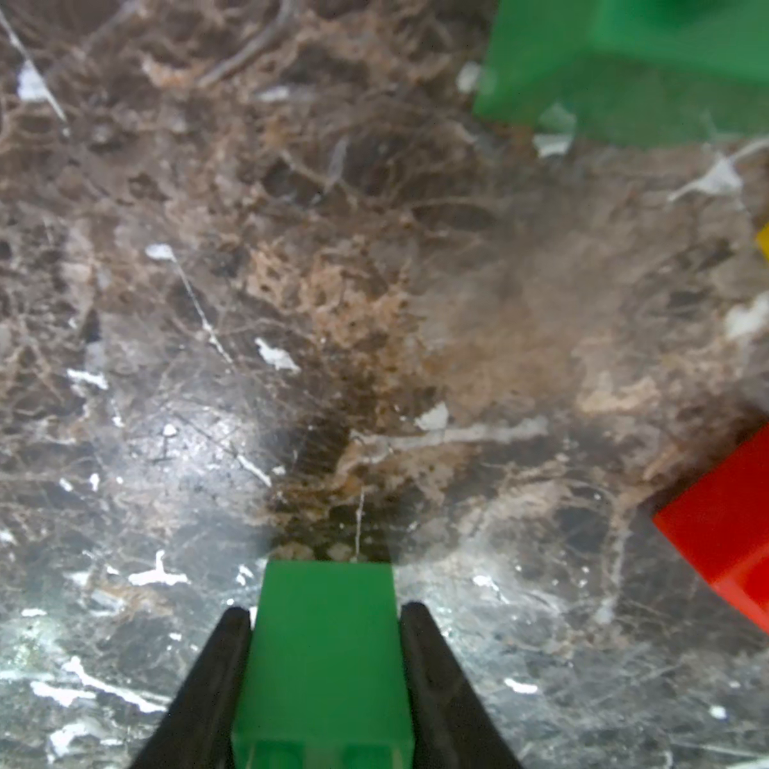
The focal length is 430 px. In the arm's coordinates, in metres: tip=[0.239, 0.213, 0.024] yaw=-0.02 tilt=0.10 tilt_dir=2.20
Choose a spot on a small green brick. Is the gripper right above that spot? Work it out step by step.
Small green brick: at (324, 667)
Going straight down, the gripper lands at: (328, 628)
Gap right in the picture ~ 0.000 m
Gap up in the picture ~ 0.003 m
Picture right, in the arm's axes = (cos(yaw), sin(yaw)) = (cos(-0.02), sin(-0.02)) = (1.000, -0.020)
Picture up, in the arm's axes = (-sin(yaw), cos(yaw)) = (0.020, 1.000)
Move = gap right * picture right + gap up * picture up = 0.000 * (1.000, -0.020) + 0.003 * (0.020, 1.000) = (0.000, 0.003) m
Target = tip + move = (0.239, 0.213) + (0.000, 0.003) = (0.239, 0.216) m
Length of the move = sqrt(0.000**2 + 0.003**2) = 0.003 m
Lined up (within 0.02 m)? 0.003 < 0.02, so yes
